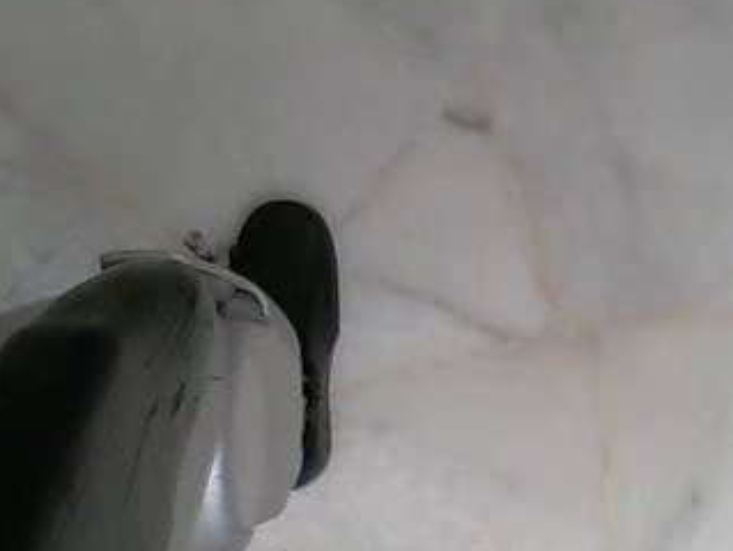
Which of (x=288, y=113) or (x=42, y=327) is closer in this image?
(x=42, y=327)

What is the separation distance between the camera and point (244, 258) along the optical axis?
61.2 centimetres

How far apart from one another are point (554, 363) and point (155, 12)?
35.7 cm

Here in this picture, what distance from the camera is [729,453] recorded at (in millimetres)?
620

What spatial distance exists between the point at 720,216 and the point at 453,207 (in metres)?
0.174

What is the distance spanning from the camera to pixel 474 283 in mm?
622

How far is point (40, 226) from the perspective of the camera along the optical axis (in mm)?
640

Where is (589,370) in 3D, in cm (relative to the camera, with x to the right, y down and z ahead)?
(14.8, 6.3, 62.2)

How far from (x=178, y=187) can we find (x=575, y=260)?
0.891ft

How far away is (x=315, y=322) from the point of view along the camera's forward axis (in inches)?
23.58

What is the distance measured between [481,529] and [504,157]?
0.253 meters

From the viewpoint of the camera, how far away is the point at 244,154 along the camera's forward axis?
626 millimetres

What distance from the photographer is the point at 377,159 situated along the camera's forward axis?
0.619m

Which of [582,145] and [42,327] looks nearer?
[42,327]

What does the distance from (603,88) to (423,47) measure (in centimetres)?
12.0

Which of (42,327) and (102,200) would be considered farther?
(102,200)

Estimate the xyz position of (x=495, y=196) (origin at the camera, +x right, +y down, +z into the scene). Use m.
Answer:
(0.085, -0.052, 0.615)

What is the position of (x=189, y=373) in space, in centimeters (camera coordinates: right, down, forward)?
(-1.7, 0.9, 9.0)

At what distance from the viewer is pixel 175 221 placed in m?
0.634

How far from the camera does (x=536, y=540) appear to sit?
63.7 centimetres

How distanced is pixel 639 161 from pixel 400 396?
0.222 metres
